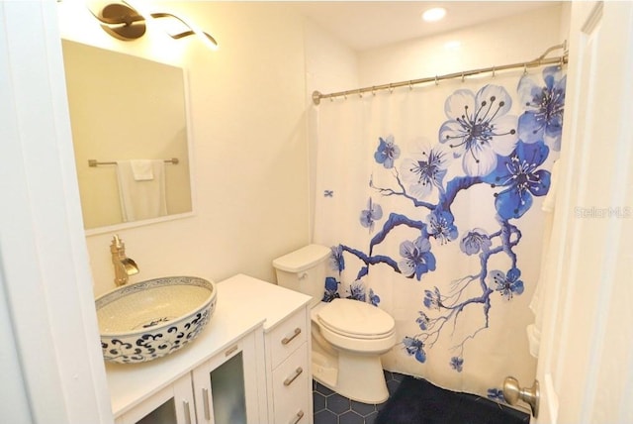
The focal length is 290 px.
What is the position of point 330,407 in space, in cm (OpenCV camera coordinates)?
(9, 117, 176)

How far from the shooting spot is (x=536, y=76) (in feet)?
4.66

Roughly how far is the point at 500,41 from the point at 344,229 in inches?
68.3

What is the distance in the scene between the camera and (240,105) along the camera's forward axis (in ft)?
5.35

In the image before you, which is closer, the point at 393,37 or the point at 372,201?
the point at 372,201

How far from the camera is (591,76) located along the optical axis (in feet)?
1.50

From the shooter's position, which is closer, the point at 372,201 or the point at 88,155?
the point at 88,155

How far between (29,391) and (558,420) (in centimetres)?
78

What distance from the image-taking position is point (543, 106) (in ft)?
4.64

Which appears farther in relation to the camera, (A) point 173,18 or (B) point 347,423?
(B) point 347,423

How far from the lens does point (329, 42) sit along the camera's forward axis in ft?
7.43

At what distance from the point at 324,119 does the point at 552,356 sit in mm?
1824

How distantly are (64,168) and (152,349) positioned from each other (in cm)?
67

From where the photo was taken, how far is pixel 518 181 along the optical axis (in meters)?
1.51

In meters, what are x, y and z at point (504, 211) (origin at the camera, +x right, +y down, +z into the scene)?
(1.00, 0.00, 1.56)

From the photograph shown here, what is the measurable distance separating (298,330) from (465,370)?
1.18m

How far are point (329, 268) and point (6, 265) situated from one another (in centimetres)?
193

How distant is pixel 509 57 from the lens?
208 cm

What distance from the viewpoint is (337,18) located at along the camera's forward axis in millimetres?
2029

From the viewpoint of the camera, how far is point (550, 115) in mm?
1406

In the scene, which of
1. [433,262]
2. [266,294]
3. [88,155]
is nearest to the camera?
[88,155]

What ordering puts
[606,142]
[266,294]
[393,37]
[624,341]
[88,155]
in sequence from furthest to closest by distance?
[393,37]
[266,294]
[88,155]
[606,142]
[624,341]

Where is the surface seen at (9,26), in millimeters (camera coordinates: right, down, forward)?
(-355, -214, 341)
